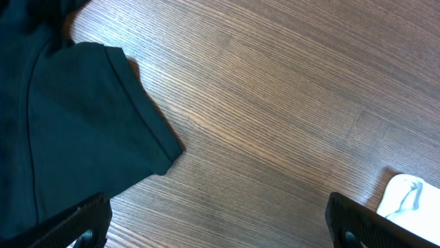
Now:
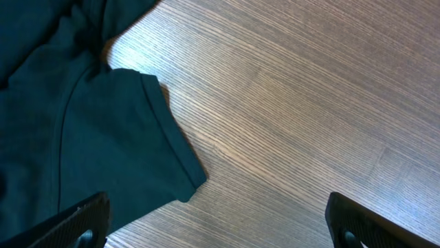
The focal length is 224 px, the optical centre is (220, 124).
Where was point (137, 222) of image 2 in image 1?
[116, 198]
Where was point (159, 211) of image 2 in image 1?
[137, 186]
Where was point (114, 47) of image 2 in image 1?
[76, 22]
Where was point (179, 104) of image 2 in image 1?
[150, 77]
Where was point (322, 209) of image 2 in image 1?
[301, 175]
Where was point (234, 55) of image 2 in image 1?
[203, 23]
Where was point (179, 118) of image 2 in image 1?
[151, 91]
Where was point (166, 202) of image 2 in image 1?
[143, 177]
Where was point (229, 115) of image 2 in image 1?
[202, 86]
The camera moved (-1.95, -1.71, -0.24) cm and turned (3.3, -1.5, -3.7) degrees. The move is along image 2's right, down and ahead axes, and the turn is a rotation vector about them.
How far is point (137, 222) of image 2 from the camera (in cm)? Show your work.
Match in image 1: (116, 198)
Lens distortion: small
Without the rotation = (116, 198) rotated by (-3.3, 1.5, 3.7) degrees = (116, 205)
Disparity in x = 116 - 137 = -21 px
Pixels from centre = 116 - 220 = -104 px
Depth = (focal length * move right - pixels from centre * move ahead) / disparity = (224 * (-1.95) - (-104) * (-0.24)) / (-21) = (-436.8 - 24.96) / (-21) = -461.76 / (-21) = 22.0 cm
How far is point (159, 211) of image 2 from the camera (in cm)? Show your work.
Match in image 1: (137, 186)
Lens distortion: small
Without the rotation = (137, 186) rotated by (-3.3, 1.5, 3.7) degrees = (138, 194)
Disparity in x = 138 - 159 = -21 px
Pixels from centre = 138 - 220 = -82 px
Depth = (focal length * move right - pixels from centre * move ahead) / disparity = (224 * (-1.95) - (-82) * (-0.24)) / (-21) = (-436.8 - 19.68) / (-21) = -456.48 / (-21) = 21.7 cm
